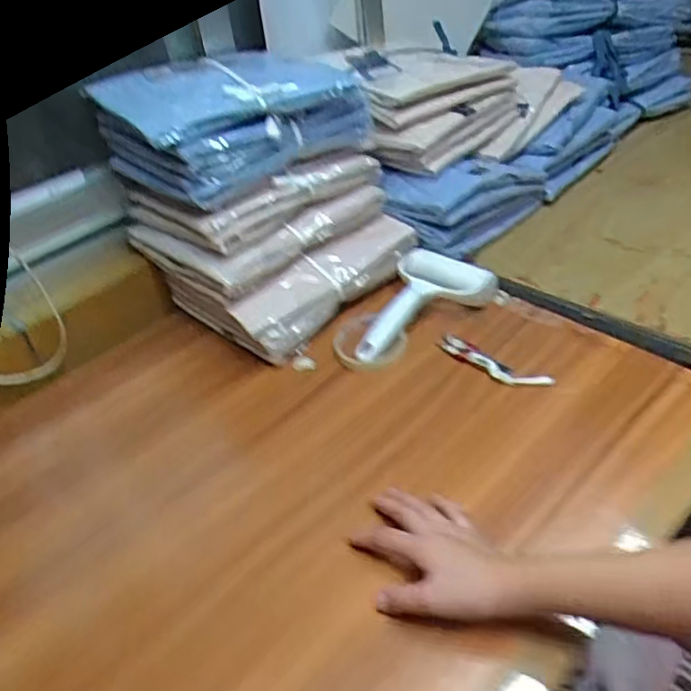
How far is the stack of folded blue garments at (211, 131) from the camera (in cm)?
77.1
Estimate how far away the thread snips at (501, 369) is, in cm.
70.2
